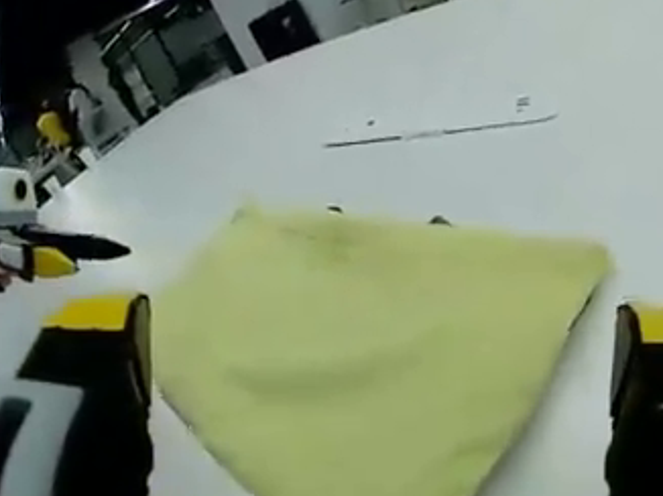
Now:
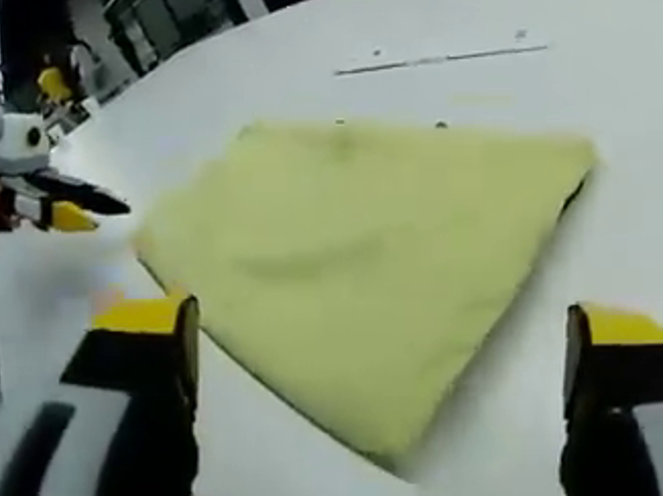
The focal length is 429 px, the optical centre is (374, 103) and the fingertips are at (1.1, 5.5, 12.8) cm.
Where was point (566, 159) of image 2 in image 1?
[574, 272]
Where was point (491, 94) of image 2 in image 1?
[492, 179]
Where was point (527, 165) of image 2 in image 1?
[533, 277]
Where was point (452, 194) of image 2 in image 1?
[452, 309]
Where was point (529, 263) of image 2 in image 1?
[533, 397]
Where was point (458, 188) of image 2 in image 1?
[458, 301]
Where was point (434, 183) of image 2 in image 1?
[432, 295]
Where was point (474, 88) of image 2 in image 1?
[475, 167]
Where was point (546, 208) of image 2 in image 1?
[551, 332]
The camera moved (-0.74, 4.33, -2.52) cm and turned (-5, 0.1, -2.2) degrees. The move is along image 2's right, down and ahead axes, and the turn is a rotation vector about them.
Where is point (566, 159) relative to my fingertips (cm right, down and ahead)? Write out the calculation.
Same point in image 1: (574, 272)
Lens distortion: too large to triangulate
Depth by eye ≈ 22.4 cm
Right of the camera ≈ 10.9 cm
Down from the camera ≈ 3.2 cm
From the fingertips = (right, down, depth) − fingertips = (10.9, 3.2, 22.4) − (1.1, 5.5, 12.8) = (9.8, -2.3, 9.6) cm
Between the fingers? no
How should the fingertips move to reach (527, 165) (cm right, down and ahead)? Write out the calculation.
Same point in image 1: (533, 277)
Lens distortion: too large to triangulate
Depth by eye ≈ 23.7 cm
Right of the camera ≈ 8.9 cm
Down from the camera ≈ 3.6 cm
From the fingertips = (right, down, depth) − fingertips = (8.9, 3.6, 23.7) − (1.1, 5.5, 12.8) = (7.8, -1.9, 10.9) cm
Between the fingers? no
